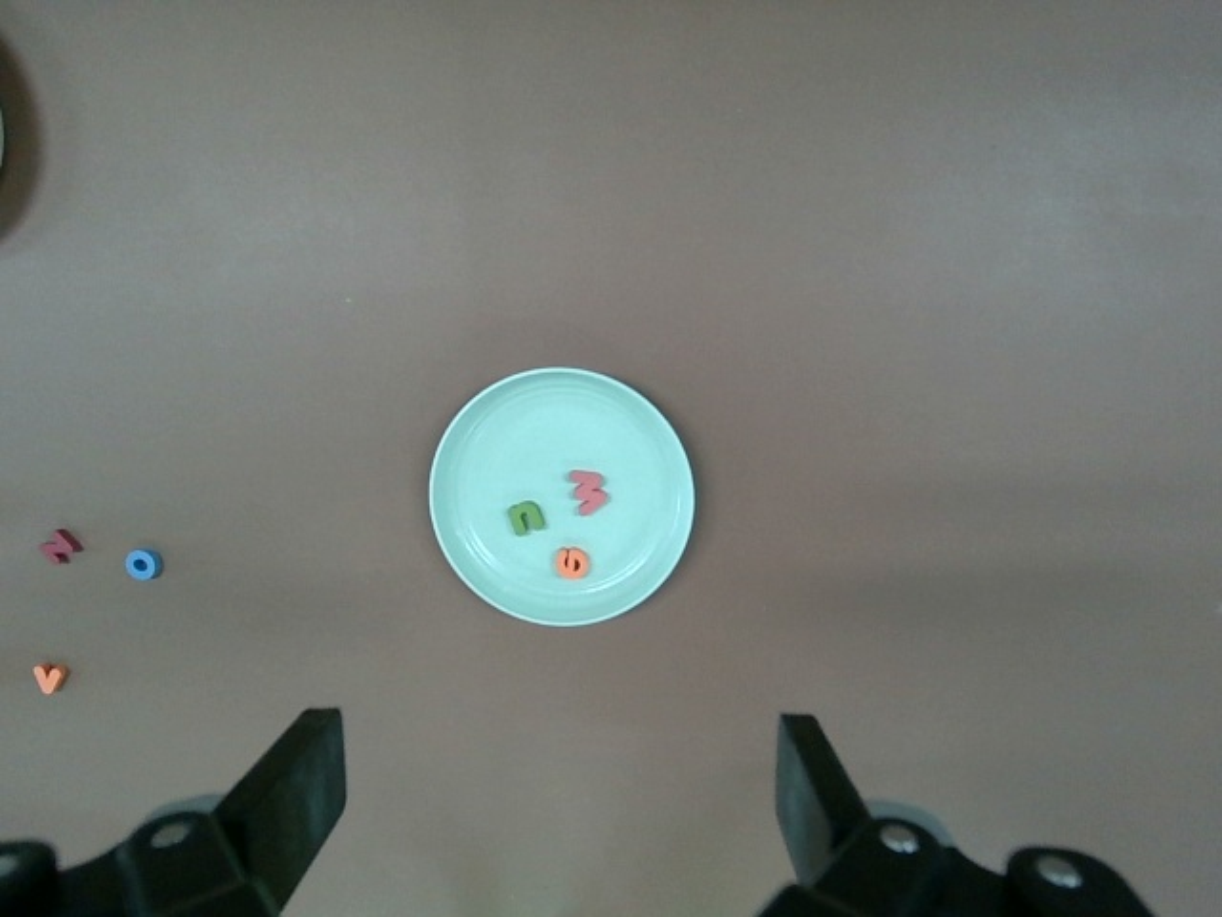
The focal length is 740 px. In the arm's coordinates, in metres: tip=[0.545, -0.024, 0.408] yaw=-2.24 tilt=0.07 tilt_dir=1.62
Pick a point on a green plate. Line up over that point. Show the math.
Green plate: pixel (489, 459)
Going straight down, the gripper lands at: (624, 454)
Gap right in the picture ≈ -0.103 m
Gap up in the picture ≈ -0.004 m
Picture right, in the arm's axes = (cos(yaw), sin(yaw)) = (cos(-2.24), sin(-2.24)) = (-0.620, -0.784)
Picture up, in the arm's axes = (-sin(yaw), cos(yaw)) = (0.784, -0.620)
Move = gap right × picture right + gap up × picture up = -0.103 × (-0.620, -0.784) + (-0.004) × (0.784, -0.620) = (0.061, 0.083) m
Goal = tip + move = (0.545, -0.024) + (0.061, 0.083) = (0.606, 0.059) m
Distance to move = √(0.061² + 0.083²) = 0.103 m
Lined up to begin with (within 0.02 m)? 0.103 ≥ 0.02, so no
